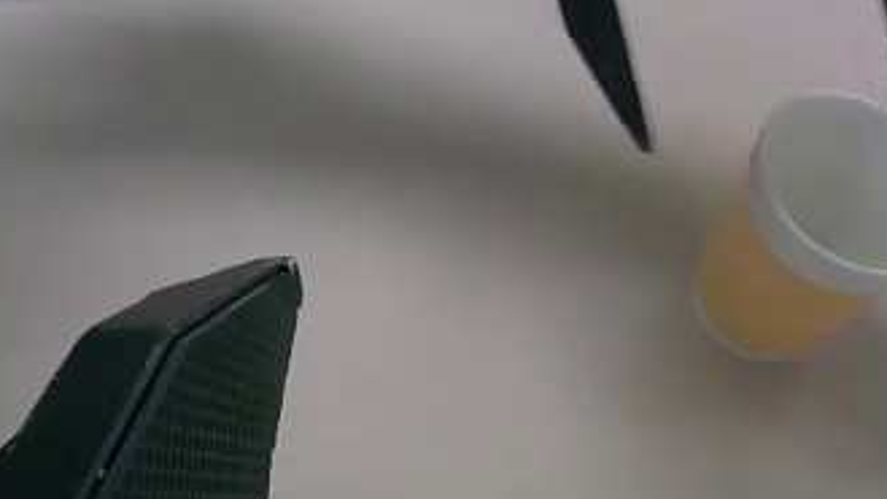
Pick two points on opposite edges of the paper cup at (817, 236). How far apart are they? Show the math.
True size ≈ 6.1 cm
Edges: (756, 146), (864, 304)
Apparent size = sqrt((864 - 756)^2 + (304 - 146)^2) = 191 px
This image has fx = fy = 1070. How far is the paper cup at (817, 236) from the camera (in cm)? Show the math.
Depth = focal length * true size / apparent size = 1070 * 6.1 / 191 = 34.2 cm
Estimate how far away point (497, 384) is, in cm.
36.0
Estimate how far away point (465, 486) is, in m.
0.338
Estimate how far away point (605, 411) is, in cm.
36.6
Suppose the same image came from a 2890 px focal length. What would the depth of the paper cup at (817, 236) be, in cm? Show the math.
Depth = focal length * true size / apparent size = 2890 * 6.1 / 191 = 92.3 cm
